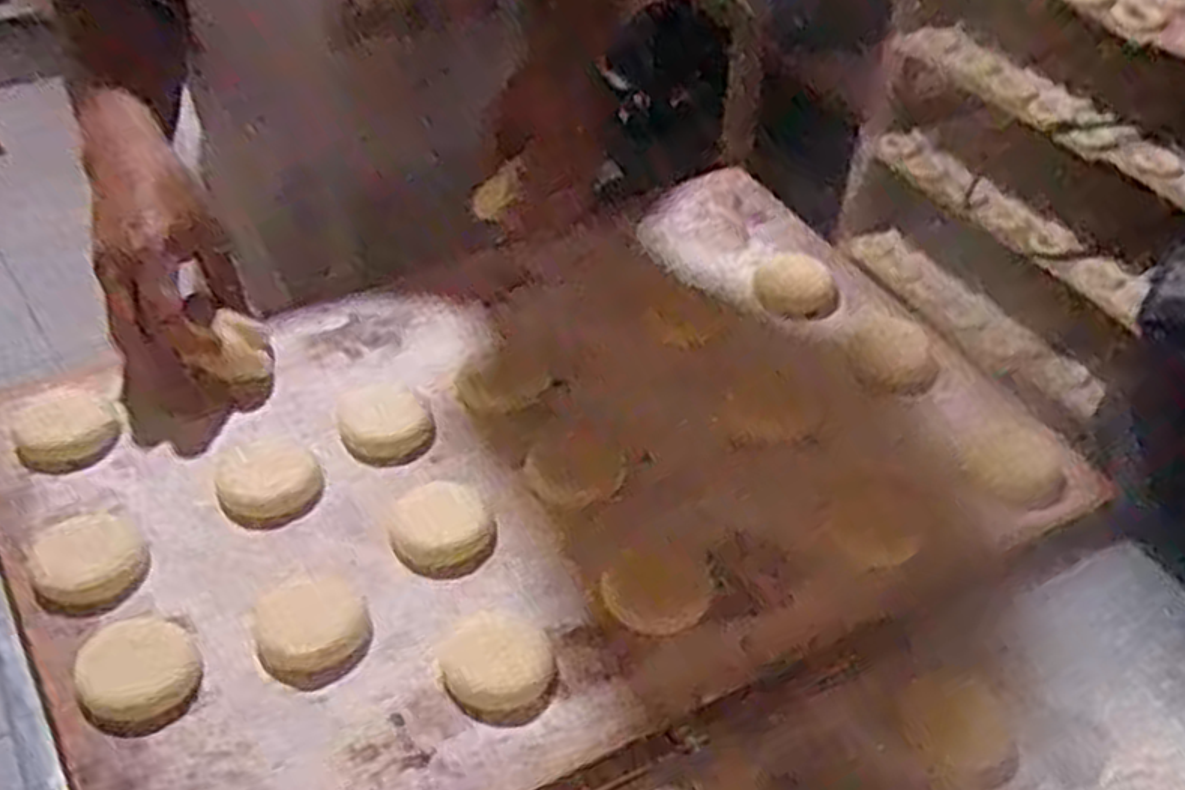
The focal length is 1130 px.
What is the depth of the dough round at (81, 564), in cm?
62.8
